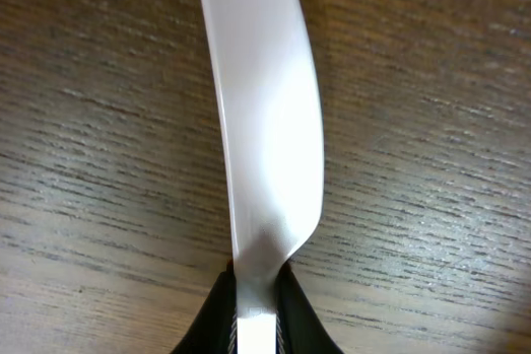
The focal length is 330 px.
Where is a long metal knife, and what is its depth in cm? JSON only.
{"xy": [260, 48], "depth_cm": 6.3}
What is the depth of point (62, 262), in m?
0.097
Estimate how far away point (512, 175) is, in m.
0.075
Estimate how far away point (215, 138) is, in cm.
7.4
